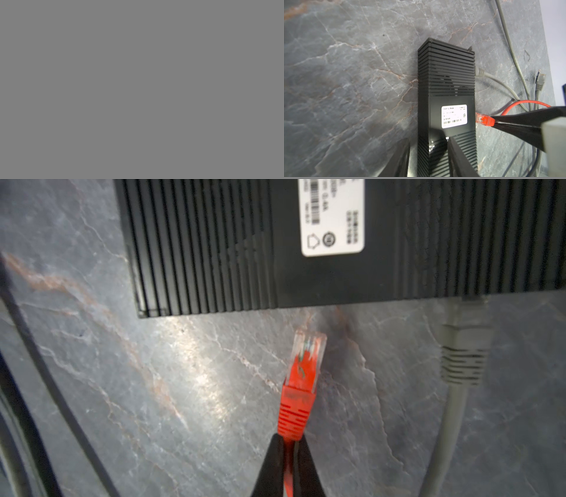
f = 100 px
> please estimate depth for the red plug at column 483, row 120
(Unit: cm)
13.6 cm
> am i left of the red plug at column 483, row 120
yep
